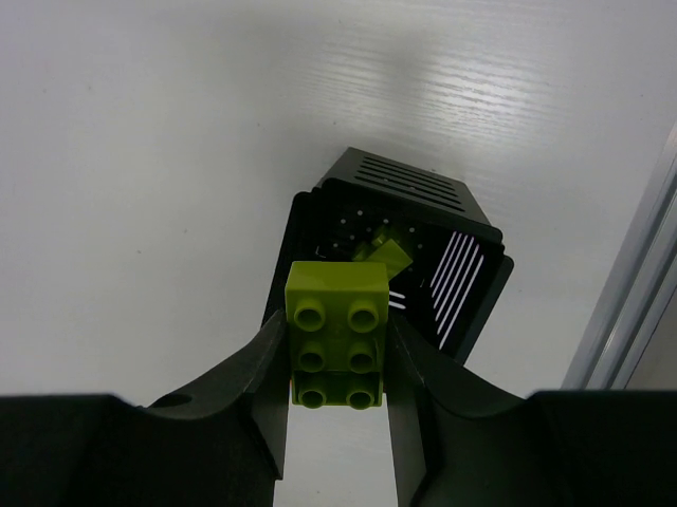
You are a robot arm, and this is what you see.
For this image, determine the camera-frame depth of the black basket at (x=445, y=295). About 213 mm.
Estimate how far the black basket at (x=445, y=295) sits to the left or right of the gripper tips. It comes to 54 mm to the right.
